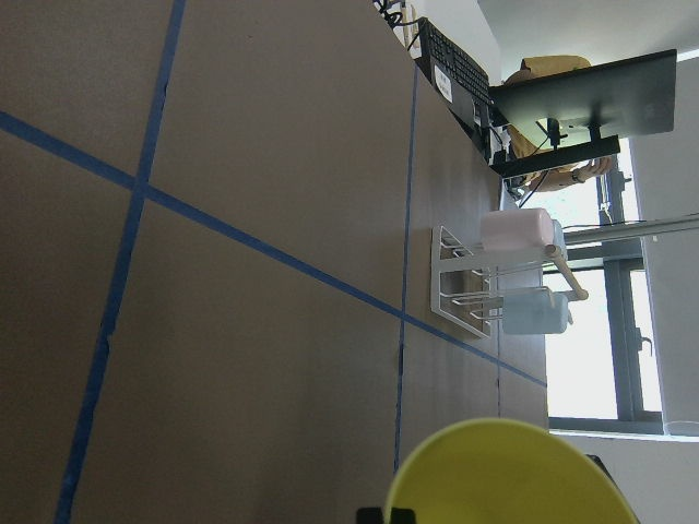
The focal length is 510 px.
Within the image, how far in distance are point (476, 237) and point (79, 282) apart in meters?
0.758

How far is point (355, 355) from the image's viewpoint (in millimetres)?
552

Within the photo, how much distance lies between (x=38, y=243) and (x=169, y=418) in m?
0.142

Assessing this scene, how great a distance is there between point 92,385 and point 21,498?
6.6cm

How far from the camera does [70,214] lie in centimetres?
30.3

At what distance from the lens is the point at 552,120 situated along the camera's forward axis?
3.721 ft

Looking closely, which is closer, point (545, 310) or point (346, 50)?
point (346, 50)

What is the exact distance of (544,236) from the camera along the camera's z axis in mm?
697

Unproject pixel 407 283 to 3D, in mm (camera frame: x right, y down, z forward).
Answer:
(77, 25, 680)

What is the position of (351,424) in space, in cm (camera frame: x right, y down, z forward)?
(0.1, 16.6, 52.9)

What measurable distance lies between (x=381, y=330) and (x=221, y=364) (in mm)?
256

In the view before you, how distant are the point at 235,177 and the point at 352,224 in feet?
0.594

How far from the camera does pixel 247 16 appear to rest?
1.505 ft

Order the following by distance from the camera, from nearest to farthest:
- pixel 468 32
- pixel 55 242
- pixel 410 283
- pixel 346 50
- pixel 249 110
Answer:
1. pixel 55 242
2. pixel 249 110
3. pixel 346 50
4. pixel 410 283
5. pixel 468 32

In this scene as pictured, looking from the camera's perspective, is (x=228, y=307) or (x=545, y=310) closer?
(x=228, y=307)

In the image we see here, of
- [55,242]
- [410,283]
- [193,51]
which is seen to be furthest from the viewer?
[410,283]

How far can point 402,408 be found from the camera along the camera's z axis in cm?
62.8

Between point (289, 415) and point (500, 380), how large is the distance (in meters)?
0.632

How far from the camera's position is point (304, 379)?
47.3 centimetres

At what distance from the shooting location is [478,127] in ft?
3.999

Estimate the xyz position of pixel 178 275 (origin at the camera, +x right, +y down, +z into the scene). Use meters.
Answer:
(-0.123, 0.008, 0.365)

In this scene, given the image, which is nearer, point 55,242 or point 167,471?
point 55,242

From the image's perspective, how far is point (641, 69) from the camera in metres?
0.891
